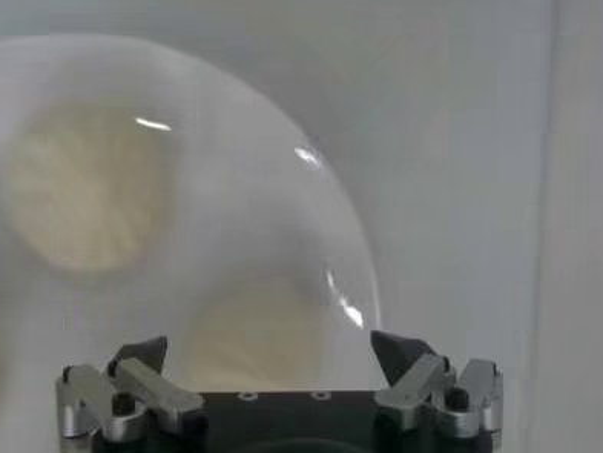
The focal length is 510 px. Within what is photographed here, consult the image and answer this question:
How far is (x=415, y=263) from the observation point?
0.36m

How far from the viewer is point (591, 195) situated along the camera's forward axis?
1.338ft

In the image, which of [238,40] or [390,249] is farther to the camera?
[390,249]

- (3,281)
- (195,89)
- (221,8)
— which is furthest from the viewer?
(221,8)

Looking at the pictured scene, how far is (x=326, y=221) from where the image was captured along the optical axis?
29.8 cm

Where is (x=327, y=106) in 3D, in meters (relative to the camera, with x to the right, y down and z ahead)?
(0.016, -0.077, 0.328)

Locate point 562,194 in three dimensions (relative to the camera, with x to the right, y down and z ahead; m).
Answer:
(0.206, -0.026, 0.425)

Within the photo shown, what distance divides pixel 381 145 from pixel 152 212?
0.16m

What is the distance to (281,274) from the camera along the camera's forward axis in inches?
11.69

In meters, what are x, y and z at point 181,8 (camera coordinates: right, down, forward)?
(-0.069, -0.125, 0.283)

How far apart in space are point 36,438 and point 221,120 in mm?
185

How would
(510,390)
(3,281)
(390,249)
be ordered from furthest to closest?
(510,390)
(390,249)
(3,281)

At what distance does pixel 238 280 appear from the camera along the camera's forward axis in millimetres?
287

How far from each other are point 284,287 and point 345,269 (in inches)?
1.50

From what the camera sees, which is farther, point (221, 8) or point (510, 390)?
point (510, 390)

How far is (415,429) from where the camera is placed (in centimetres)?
15.5

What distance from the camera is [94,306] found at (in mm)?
248

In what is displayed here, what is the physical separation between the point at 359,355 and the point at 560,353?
19.0 cm

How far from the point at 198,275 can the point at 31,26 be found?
155 mm

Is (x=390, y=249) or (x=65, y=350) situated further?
(x=390, y=249)

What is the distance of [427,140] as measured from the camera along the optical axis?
368 millimetres

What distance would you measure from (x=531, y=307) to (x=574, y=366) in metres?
0.05

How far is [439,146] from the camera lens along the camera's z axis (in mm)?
373
